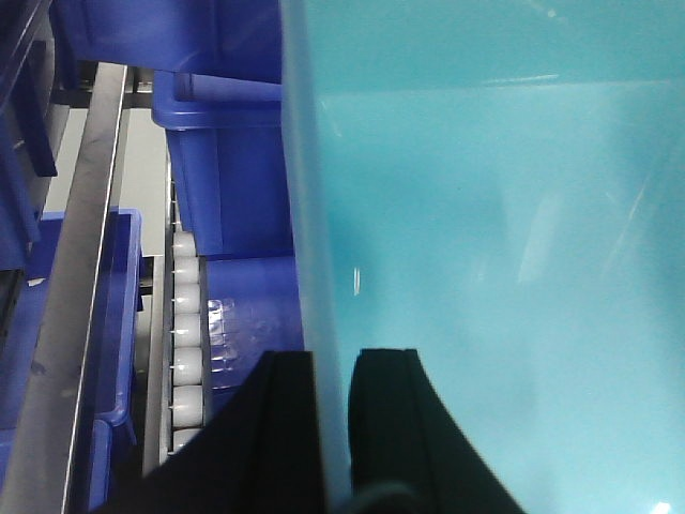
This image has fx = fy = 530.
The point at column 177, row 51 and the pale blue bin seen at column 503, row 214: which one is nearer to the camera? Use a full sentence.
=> Of the point at column 177, row 51 and the pale blue bin seen at column 503, row 214, the lower depth value goes to the pale blue bin seen at column 503, row 214.
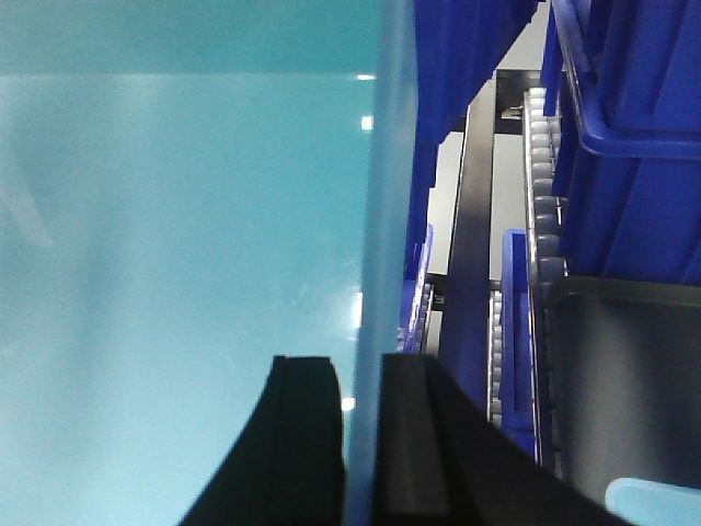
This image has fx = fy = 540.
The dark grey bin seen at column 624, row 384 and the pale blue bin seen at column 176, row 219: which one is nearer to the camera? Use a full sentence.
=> Of the dark grey bin seen at column 624, row 384 and the pale blue bin seen at column 176, row 219, the lower depth value goes to the pale blue bin.
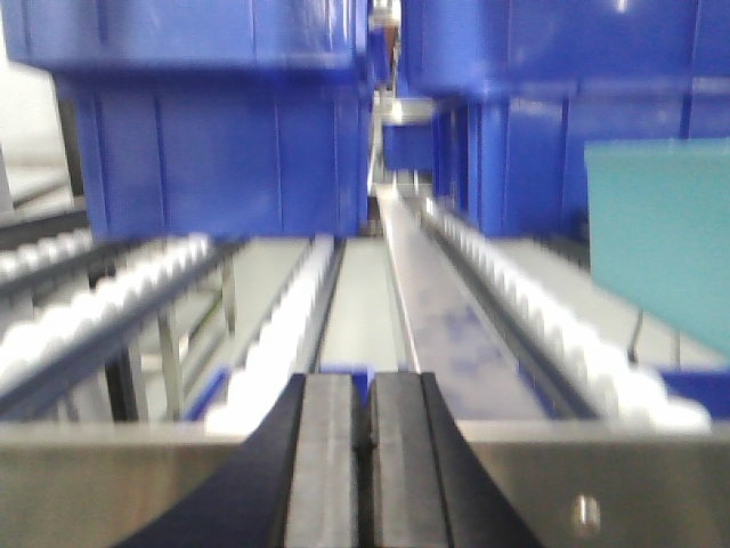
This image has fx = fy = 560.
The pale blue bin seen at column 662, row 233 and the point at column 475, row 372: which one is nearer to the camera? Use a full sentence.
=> Of the pale blue bin seen at column 662, row 233 and the point at column 475, row 372, the lower depth value goes to the point at column 475, row 372.
